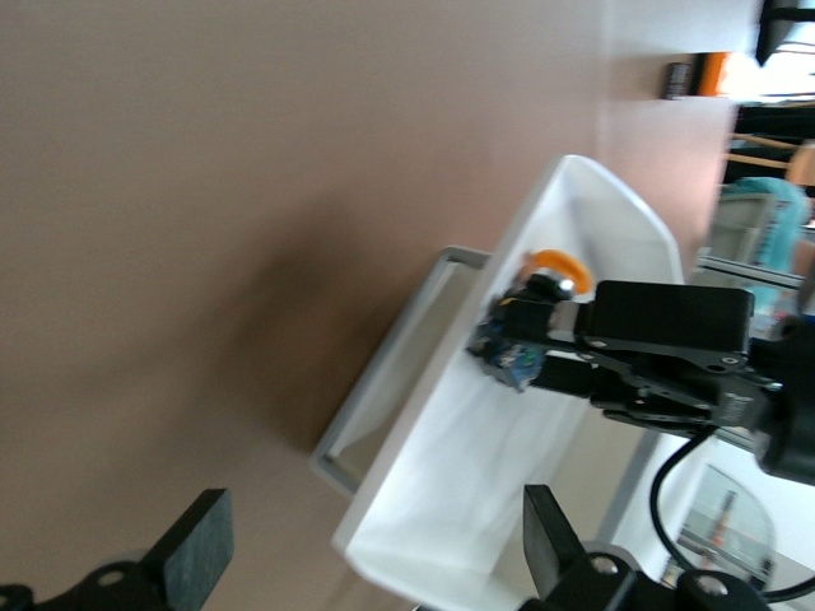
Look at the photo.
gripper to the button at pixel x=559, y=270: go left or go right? right
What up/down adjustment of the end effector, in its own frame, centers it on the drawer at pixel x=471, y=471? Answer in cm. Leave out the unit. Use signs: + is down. 6.2
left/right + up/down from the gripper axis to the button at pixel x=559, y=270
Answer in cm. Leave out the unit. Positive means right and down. 9.6, -7.5
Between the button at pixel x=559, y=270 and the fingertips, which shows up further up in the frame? the button at pixel x=559, y=270
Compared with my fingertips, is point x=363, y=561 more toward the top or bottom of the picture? bottom
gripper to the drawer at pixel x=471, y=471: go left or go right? right
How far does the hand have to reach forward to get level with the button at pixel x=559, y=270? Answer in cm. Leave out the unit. 12.9
